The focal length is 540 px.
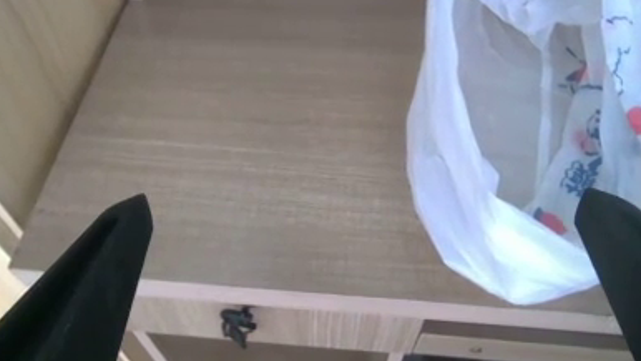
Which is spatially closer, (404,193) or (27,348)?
(27,348)

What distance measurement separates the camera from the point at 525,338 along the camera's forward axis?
456 millimetres

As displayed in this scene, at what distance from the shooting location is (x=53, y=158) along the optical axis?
472 mm

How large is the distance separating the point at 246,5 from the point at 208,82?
0.116 meters

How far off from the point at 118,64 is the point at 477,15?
336 mm

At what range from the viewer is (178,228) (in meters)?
0.411

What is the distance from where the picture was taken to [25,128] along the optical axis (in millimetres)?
434

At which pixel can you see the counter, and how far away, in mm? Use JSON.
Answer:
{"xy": [261, 142], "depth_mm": 465}

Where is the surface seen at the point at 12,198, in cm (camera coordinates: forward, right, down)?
(42.2, -23.7, 1.4)

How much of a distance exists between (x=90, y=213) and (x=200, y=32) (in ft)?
0.732

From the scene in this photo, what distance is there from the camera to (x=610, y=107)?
43.2 cm

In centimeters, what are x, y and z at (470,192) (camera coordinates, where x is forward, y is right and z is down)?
(32.5, 8.6, 0.8)

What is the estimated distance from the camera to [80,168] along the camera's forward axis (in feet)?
1.459

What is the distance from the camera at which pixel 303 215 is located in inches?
16.48

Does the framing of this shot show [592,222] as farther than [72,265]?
Yes

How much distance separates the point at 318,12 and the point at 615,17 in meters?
0.268

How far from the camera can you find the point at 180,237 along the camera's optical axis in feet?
1.330

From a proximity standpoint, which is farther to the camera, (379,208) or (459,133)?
(379,208)
